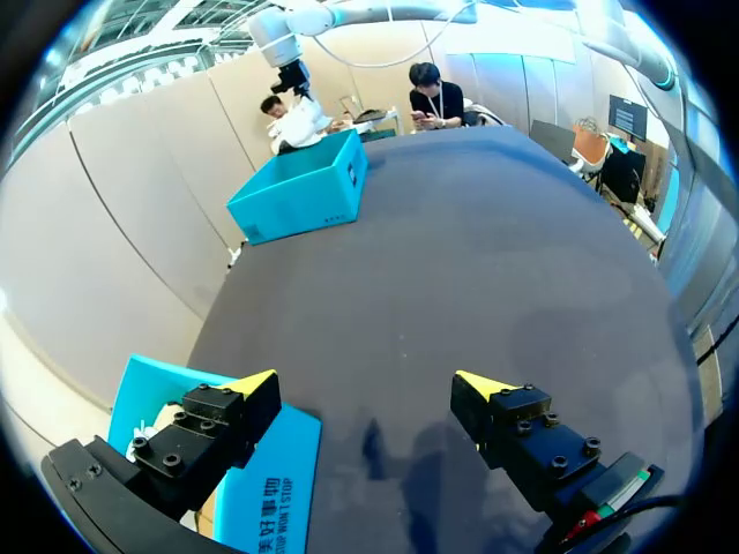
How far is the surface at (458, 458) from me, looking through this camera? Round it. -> 20 centimeters
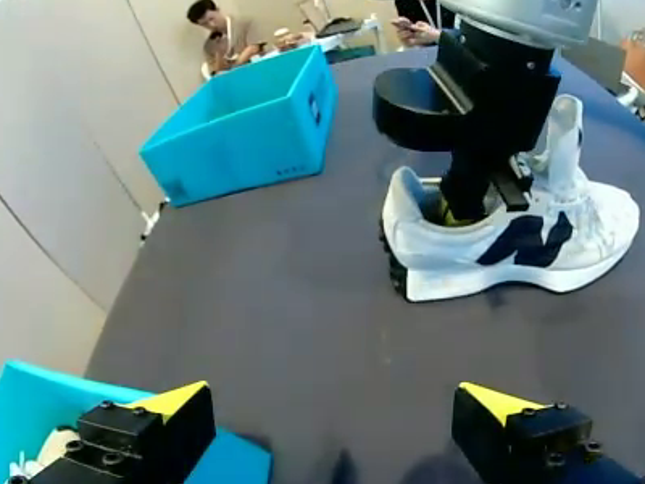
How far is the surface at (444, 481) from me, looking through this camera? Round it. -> 20 centimeters
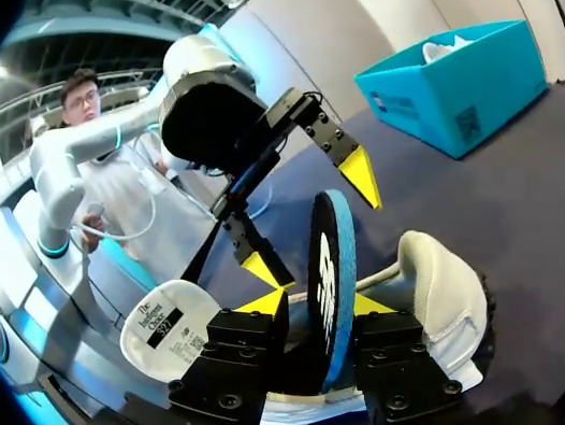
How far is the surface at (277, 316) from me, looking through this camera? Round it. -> 9 centimeters
